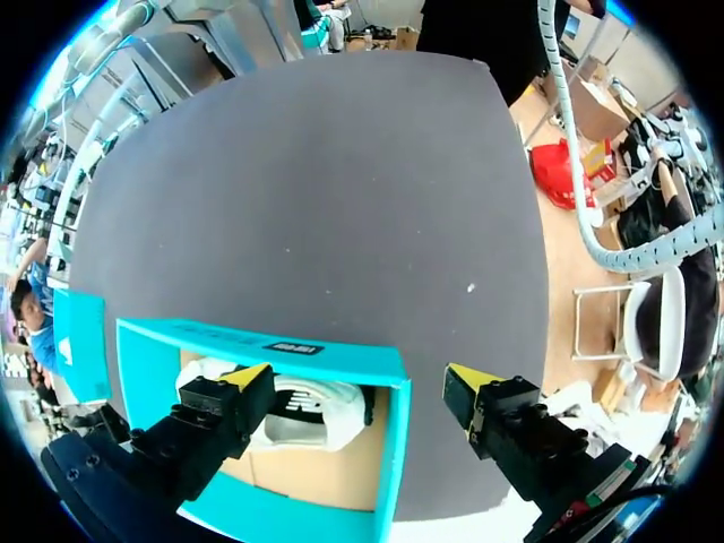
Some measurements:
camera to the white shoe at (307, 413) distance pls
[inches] Its depth is about 9.6 inches.
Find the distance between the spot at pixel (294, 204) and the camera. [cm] Roughly 33.6 centimeters from the viewpoint.
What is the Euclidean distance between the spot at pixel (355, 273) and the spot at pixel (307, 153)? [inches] Around 8.5 inches.
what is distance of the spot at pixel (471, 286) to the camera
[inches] I'd estimate 11.6 inches.
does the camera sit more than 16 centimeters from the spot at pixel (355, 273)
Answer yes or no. yes
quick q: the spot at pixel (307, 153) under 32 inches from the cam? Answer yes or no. yes
